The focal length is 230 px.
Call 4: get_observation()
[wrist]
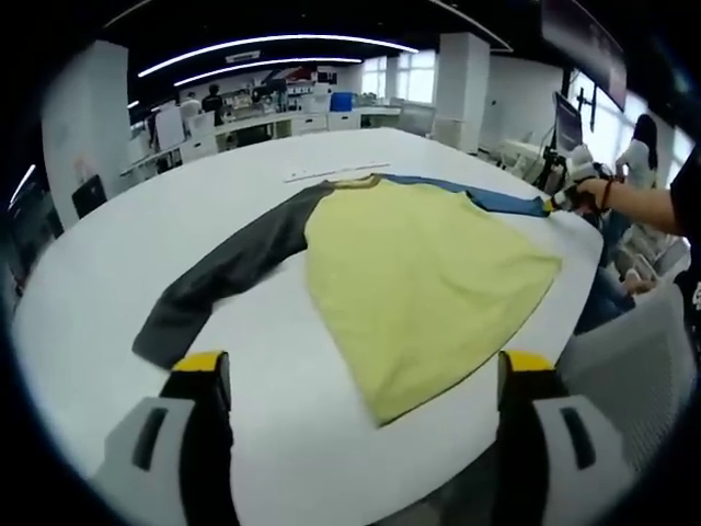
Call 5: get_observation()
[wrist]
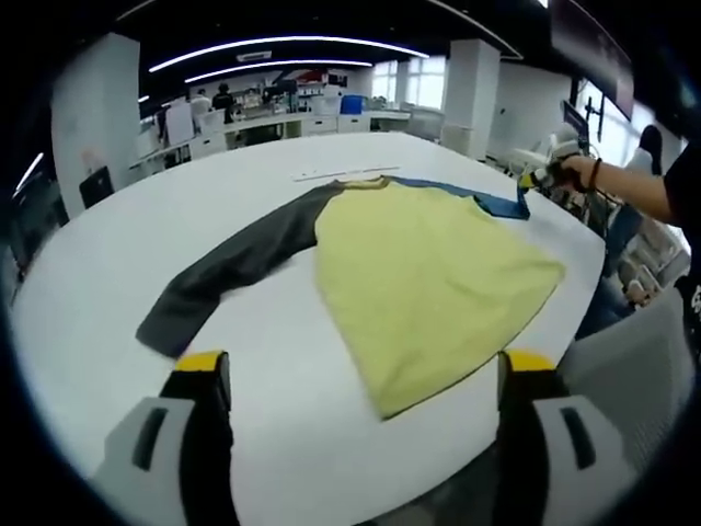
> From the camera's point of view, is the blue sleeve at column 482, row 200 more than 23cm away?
yes
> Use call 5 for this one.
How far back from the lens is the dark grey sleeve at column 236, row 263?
approx. 27.0cm
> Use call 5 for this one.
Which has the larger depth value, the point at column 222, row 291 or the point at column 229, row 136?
the point at column 229, row 136
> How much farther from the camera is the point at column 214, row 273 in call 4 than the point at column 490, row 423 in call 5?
11.5cm
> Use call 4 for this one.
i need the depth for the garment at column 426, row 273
approx. 27.8cm
